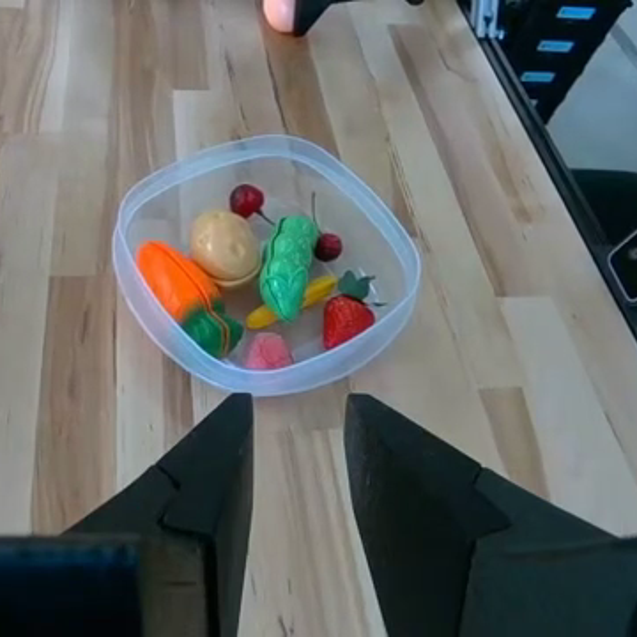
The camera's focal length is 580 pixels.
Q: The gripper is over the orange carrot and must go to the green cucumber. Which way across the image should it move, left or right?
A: right
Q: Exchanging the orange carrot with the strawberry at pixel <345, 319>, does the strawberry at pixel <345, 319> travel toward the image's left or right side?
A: left
